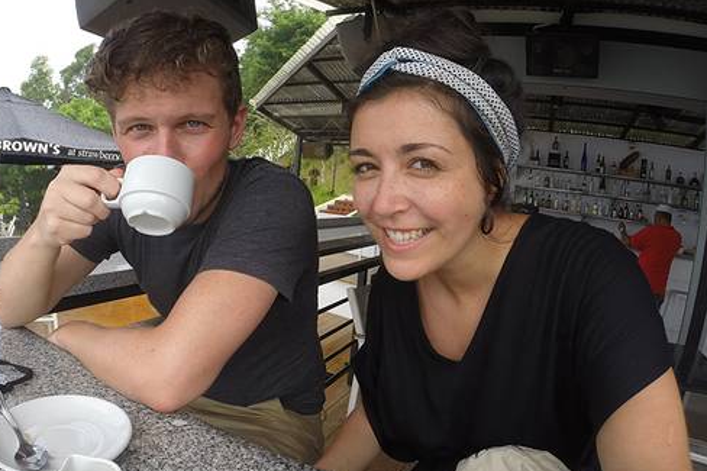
How far from the camera would you say the white plate is? Give it in millimetres. Just the number.
=> 651
How far from the camera would you say the spot at pixel (419, 361) is? Give it in millimetres. Just the number.
=> 843
How far from the camera would you say the patterned headband is? Give it in millimetres. Just the number.
=> 709
How far from the camera would you say the spot at pixel (425, 352) is? Give it in millimetres. Just the number.
=> 832
How far from the camera would you say the spot at pixel (394, 94) is? Give it in millimetres. Just the number.
=> 739
How far from the camera would you say the spot at pixel (643, 323) is? Give it in millimetres. Just the number.
=> 642
What's the straight distance from the white plate at (60, 432) over to the patterned headband at (455, 83)? Give it in millimetres. Just the number.
=> 600
